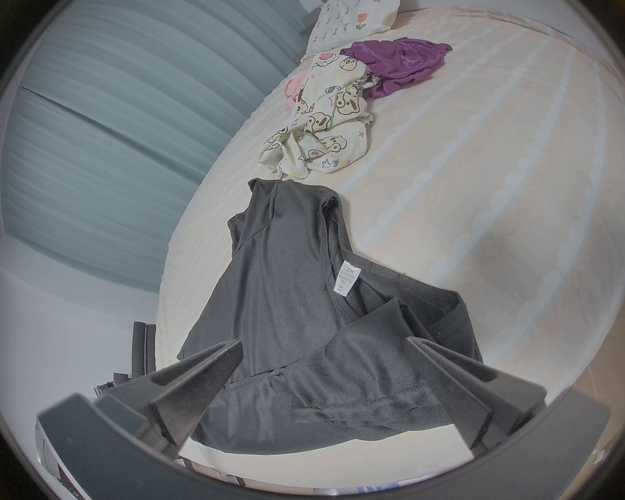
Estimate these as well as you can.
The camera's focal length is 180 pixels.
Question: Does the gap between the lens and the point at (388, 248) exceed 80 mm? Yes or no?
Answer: Yes

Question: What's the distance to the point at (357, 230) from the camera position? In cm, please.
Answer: Approximately 19.7 cm

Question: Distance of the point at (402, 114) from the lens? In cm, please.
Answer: Approximately 20.6 cm

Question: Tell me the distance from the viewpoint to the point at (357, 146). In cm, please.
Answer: Approximately 21.7 cm

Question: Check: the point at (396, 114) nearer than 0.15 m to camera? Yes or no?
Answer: No

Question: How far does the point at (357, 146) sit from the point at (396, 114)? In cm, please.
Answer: Approximately 9.2 cm

